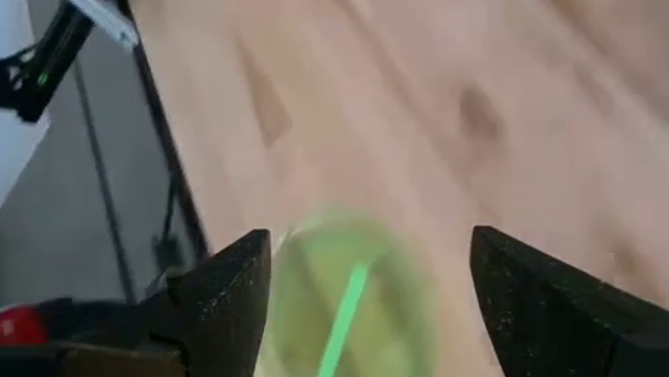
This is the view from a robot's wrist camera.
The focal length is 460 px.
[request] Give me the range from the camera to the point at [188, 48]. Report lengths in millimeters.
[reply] I'd estimate 453 mm.
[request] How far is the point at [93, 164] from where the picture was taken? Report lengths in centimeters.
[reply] Estimated at 240.7 cm.
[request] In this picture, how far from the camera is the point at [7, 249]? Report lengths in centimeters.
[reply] The depth is 309.6 cm.
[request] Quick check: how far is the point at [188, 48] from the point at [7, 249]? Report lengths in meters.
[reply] About 3.421 m apart.
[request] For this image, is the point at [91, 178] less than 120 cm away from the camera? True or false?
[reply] False
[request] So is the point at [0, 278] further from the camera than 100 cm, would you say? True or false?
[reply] True
